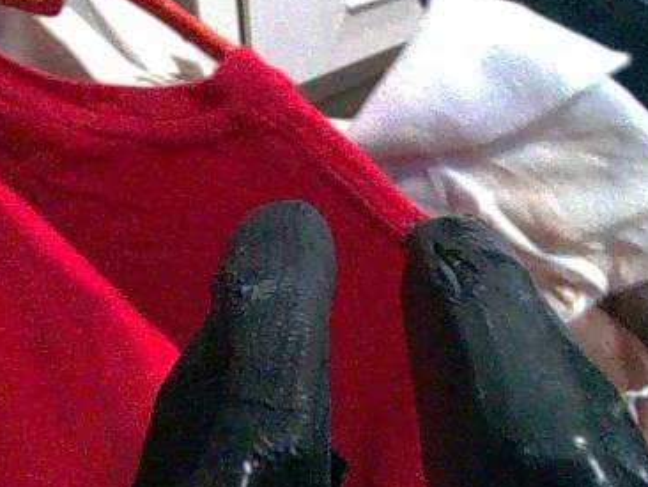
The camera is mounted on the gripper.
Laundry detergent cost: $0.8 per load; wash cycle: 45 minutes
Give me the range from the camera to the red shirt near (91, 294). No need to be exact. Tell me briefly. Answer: I'd say 165 millimetres.
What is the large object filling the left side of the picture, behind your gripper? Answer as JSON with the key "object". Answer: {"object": "red shirt"}
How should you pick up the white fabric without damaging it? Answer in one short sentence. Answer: Pinch a loose fold gently and lift slowly so it doesn't snag or stretch.
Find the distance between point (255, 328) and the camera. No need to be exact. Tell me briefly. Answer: 69 millimetres from the camera.
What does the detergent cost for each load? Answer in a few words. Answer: $0.8 per load
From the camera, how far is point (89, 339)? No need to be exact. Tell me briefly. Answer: I'd estimate 170 millimetres.
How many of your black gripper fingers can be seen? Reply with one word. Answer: Two
